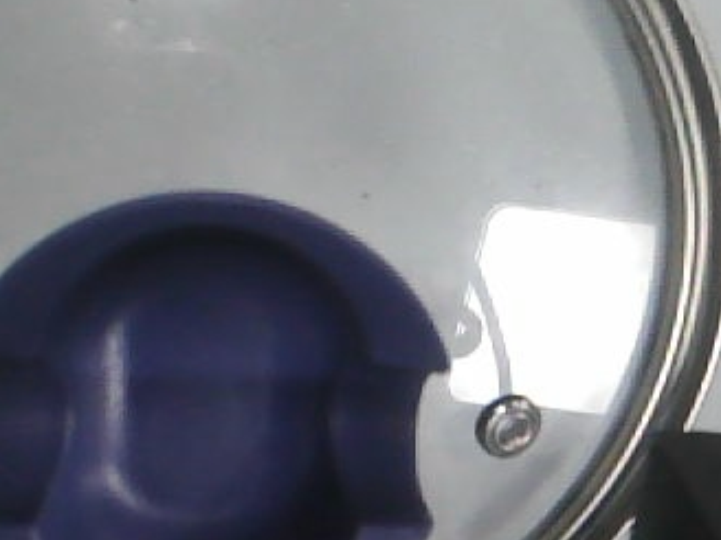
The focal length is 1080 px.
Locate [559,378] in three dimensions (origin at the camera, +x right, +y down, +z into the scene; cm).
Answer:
(3.5, 1.9, 19.5)

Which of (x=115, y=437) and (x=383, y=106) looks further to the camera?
(x=383, y=106)

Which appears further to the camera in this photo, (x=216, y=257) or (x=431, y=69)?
(x=431, y=69)

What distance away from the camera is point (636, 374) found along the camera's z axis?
0.645 feet

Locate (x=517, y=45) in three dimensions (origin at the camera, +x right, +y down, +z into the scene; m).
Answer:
(0.025, -0.036, 0.174)

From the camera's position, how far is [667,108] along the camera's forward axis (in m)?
0.181

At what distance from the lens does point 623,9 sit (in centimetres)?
17.5

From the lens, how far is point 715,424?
0.668 feet

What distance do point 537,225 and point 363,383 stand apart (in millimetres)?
66

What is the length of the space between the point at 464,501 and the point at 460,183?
0.061 m

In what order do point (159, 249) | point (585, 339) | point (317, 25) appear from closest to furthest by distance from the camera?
point (159, 249) → point (317, 25) → point (585, 339)

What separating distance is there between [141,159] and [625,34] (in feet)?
0.263

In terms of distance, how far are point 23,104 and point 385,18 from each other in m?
0.059

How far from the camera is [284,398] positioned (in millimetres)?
131

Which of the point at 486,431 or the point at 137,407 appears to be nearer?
the point at 137,407

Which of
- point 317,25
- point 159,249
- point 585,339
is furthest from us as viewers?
point 585,339

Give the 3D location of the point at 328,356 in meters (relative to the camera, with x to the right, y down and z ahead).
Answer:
(-0.004, 0.010, 0.130)

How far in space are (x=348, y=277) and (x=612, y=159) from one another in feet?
0.254

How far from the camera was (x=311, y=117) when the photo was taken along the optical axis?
0.173m

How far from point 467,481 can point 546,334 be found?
0.031m

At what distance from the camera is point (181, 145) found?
0.172 metres

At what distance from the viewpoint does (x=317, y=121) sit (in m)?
0.174

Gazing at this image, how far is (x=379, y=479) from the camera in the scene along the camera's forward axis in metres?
0.131
